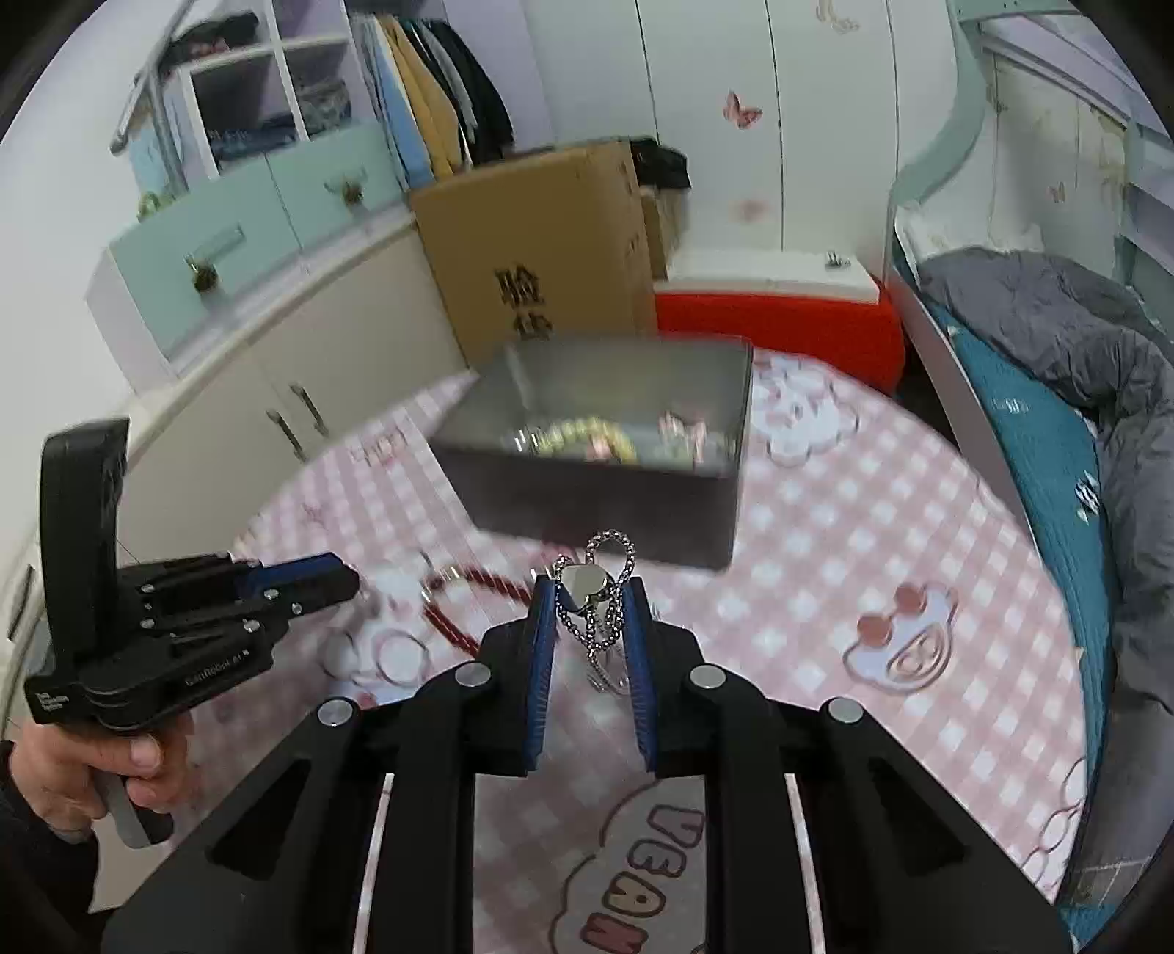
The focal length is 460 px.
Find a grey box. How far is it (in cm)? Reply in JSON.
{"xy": [679, 514], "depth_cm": 18.2}
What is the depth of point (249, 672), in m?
0.115
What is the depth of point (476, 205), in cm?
79.2
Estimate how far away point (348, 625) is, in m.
0.218
